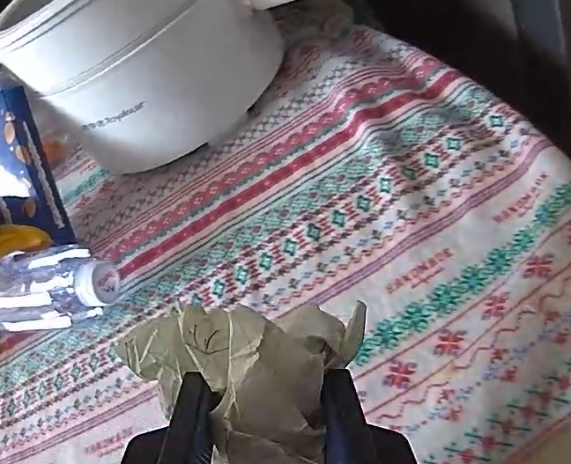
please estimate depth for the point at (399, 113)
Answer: Around 0.376 meters.
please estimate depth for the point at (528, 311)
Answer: Around 0.232 meters.
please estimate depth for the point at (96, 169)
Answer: Around 0.526 meters.
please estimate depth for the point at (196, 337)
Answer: Around 0.130 meters.
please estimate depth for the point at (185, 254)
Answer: Around 0.387 meters.
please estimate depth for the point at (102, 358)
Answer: Around 0.358 meters.
